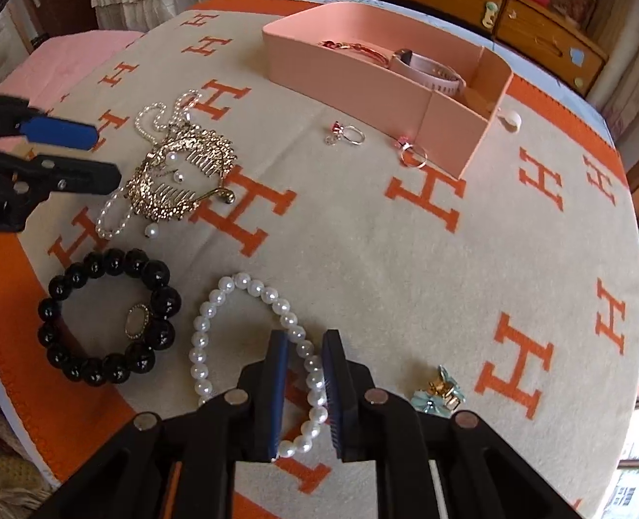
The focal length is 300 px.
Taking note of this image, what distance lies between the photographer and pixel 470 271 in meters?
0.15

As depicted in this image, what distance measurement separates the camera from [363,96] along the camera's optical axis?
6.71 inches

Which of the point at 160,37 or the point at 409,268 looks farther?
the point at 160,37

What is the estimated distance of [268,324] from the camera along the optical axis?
0.13 meters

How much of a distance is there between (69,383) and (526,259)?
0.27 meters

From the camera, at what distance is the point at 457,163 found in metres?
0.16

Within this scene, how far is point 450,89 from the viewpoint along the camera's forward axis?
18.2 centimetres

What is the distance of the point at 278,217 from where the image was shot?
0.507 feet

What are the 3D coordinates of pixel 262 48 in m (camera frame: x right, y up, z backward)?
(-0.054, 0.211, -0.239)

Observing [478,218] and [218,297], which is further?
[478,218]

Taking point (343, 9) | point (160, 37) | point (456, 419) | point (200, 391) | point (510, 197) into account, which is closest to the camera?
point (456, 419)

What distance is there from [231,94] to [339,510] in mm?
274

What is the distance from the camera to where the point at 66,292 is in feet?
0.41

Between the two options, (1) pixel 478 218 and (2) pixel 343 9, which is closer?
(1) pixel 478 218

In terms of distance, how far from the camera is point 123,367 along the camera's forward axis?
0.11 m

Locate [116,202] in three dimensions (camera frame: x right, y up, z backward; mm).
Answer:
(-130, 37, -158)

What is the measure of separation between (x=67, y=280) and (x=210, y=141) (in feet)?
0.41

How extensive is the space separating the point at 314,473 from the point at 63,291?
163 mm

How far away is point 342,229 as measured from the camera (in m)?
0.15

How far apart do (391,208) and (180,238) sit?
11.6 cm

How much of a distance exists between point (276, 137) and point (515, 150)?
186 mm

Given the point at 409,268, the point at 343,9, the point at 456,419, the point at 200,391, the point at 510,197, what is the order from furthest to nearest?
1. the point at 343,9
2. the point at 510,197
3. the point at 409,268
4. the point at 200,391
5. the point at 456,419

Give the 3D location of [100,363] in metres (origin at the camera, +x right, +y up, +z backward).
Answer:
(-0.106, -0.051, -0.110)
